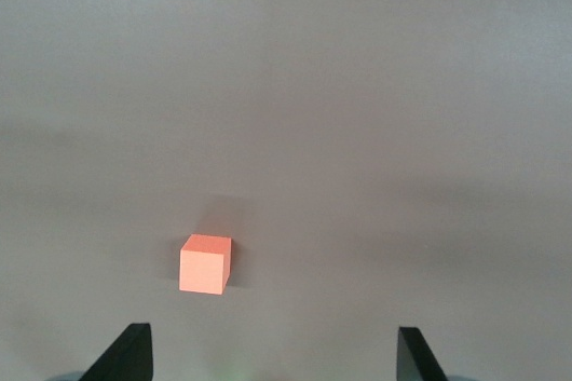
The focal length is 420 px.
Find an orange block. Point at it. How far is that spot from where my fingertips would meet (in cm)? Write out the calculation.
Where the fingertips would meet: at (278, 334), depth ≈ 16.4 cm
Orange block: at (206, 255), depth ≈ 57.2 cm
Forward = object depth - fingertip depth = 57.2 - 16.4 = 40.8 cm
Right of the fingertips ≈ -12.5 cm
Down from the fingertips ≈ 4.1 cm
Straight-line distance = sqrt(forward^2 + right^2 + down^2) = sqrt(40.8^2 + (-12.5)^2 + 4.1^2) = 42.9 cm
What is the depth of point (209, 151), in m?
0.593
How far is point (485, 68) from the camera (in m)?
0.560
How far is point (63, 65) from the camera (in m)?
0.560
